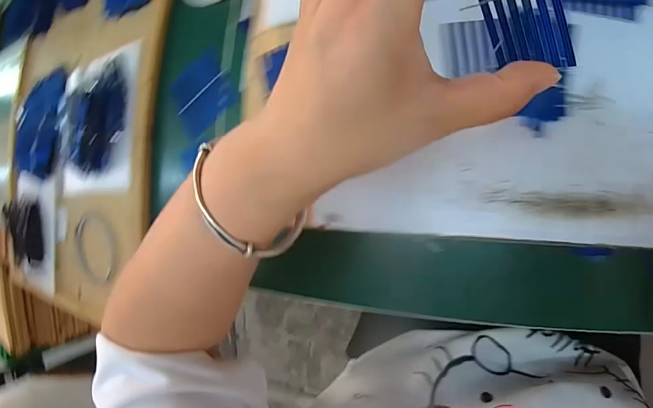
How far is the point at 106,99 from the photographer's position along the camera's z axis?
0.393 m

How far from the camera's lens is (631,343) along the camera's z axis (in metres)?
0.320

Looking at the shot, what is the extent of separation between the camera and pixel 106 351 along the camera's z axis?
9.13 inches

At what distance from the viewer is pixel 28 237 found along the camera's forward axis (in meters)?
0.482

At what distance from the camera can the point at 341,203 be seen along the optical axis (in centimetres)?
28.8

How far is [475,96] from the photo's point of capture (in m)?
0.144

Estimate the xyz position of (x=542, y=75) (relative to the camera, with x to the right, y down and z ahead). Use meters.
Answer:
(0.085, -0.053, 0.143)

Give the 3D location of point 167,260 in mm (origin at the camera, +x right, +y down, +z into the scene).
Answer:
(-84, 29, 204)

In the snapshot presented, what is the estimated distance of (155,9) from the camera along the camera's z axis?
0.380 metres

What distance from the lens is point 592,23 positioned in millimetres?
207

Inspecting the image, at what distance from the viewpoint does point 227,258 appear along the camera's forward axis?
196mm
